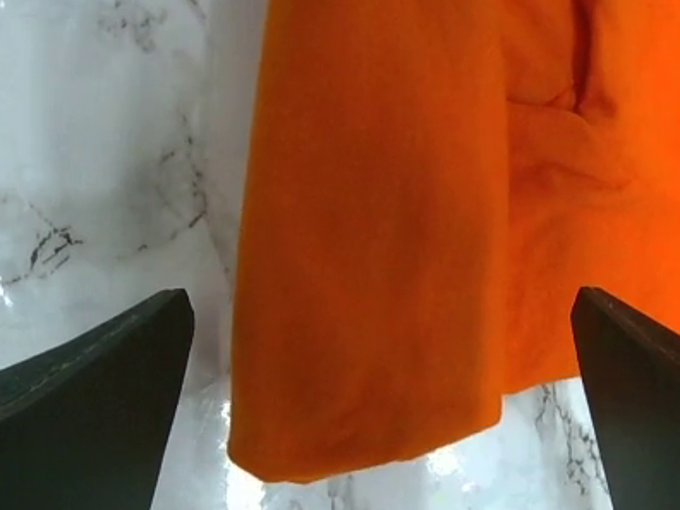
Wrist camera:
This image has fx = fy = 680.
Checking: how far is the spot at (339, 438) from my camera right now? about 170 mm
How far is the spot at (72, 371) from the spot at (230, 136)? about 97 mm
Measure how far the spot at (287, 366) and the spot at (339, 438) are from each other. about 24 mm
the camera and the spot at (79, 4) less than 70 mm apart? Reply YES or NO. NO
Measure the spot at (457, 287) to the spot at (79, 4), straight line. about 119 mm
